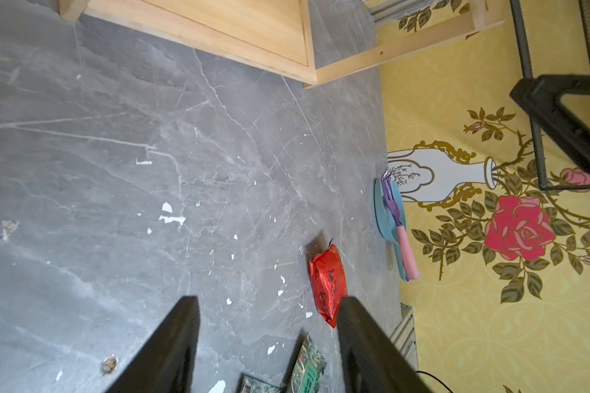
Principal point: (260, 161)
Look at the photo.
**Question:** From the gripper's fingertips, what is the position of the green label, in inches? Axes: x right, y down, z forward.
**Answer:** (2.2, 7.9, 9.3)

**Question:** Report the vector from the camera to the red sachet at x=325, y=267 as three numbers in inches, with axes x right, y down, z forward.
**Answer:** (3.2, 5.4, 14.3)

